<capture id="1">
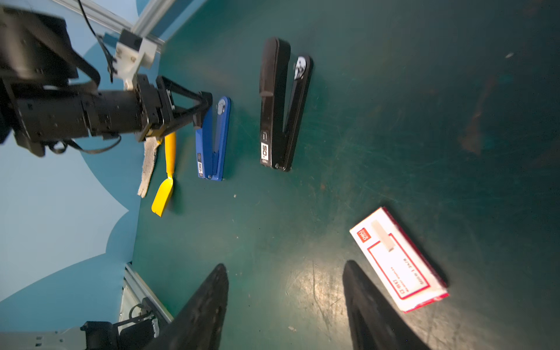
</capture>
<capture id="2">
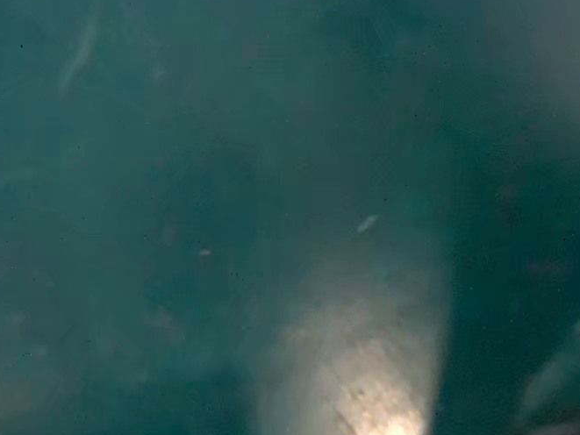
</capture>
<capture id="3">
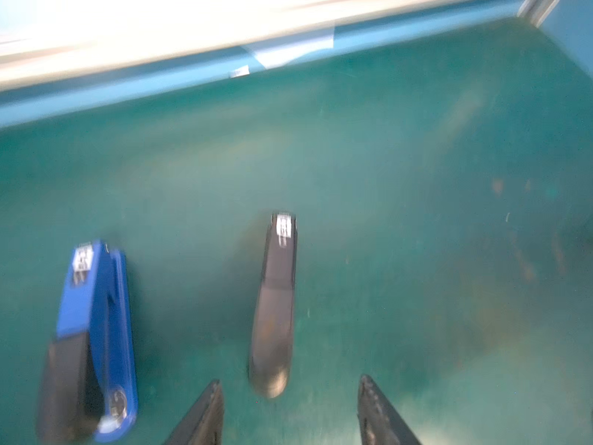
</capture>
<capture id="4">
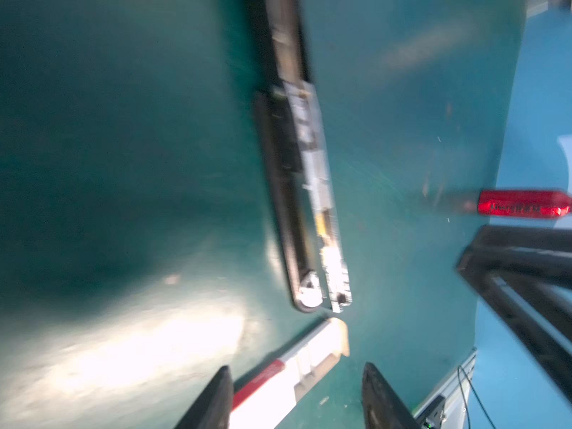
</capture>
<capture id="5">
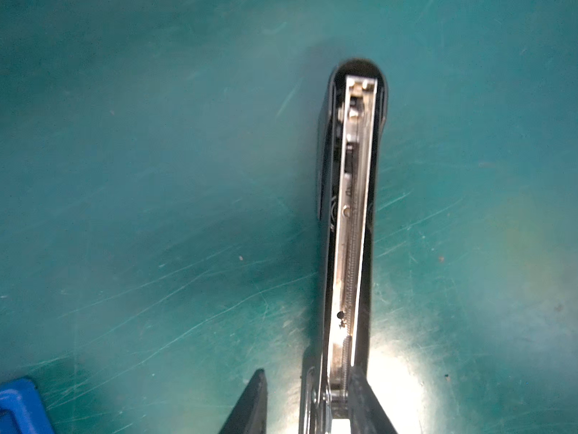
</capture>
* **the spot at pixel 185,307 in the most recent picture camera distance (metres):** 0.139
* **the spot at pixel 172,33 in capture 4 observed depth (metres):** 0.126
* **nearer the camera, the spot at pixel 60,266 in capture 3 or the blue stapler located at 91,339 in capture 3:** blue stapler located at 91,339 in capture 3
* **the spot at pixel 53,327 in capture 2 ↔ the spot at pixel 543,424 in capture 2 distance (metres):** 0.095
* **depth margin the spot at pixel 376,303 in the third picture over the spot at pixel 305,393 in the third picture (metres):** 0.039
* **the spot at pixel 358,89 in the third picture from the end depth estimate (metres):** 0.380
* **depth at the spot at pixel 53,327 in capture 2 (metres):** 0.102
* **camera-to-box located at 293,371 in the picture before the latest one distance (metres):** 0.185
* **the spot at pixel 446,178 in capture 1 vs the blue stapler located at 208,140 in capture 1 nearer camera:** spot at pixel 446,178 in capture 1
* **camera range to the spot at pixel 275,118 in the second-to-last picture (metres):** 0.147
